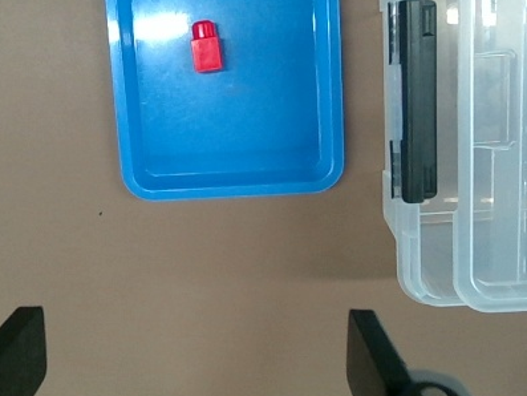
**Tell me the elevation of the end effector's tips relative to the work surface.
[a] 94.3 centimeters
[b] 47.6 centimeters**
[b]

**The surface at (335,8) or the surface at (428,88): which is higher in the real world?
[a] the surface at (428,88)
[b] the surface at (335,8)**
[a]

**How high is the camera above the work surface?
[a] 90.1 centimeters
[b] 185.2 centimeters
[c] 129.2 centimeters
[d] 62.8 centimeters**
[d]

